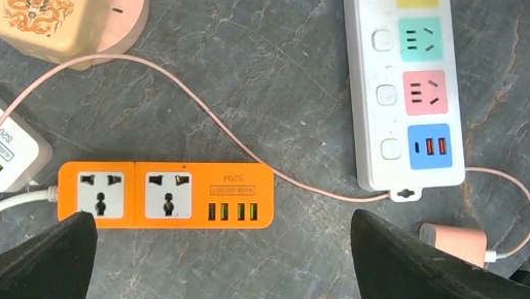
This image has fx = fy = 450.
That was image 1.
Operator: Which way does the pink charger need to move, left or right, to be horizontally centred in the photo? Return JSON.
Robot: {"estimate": "left"}
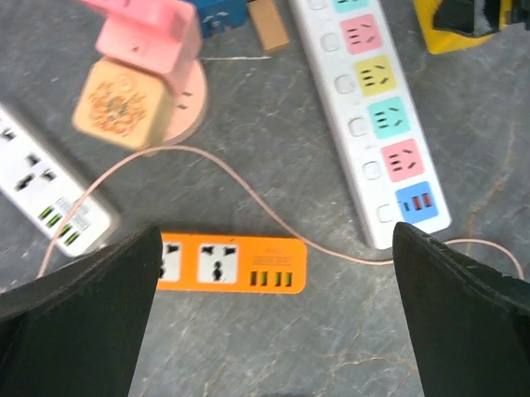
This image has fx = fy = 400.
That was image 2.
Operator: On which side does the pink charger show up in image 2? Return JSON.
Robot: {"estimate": "left"}
